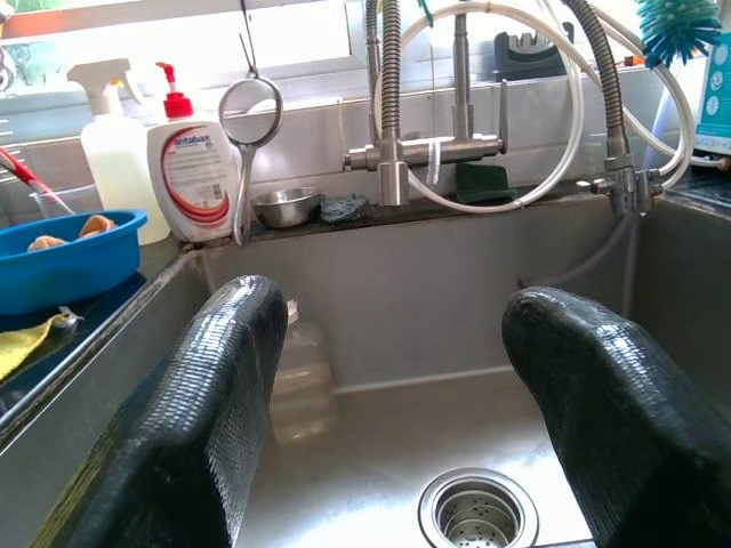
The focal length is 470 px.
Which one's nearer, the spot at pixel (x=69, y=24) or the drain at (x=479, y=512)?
the drain at (x=479, y=512)
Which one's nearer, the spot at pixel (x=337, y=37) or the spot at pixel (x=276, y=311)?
the spot at pixel (x=276, y=311)
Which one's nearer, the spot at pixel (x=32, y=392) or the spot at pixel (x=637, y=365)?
the spot at pixel (x=637, y=365)
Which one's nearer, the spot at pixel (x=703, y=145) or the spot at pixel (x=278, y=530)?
the spot at pixel (x=278, y=530)
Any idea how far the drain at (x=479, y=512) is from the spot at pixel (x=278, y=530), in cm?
roughly 19.0 centimetres
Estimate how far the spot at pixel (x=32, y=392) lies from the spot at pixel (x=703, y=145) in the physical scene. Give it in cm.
roughly 66.0 centimetres
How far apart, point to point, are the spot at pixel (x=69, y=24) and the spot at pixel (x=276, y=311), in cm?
roughly 59.9 centimetres
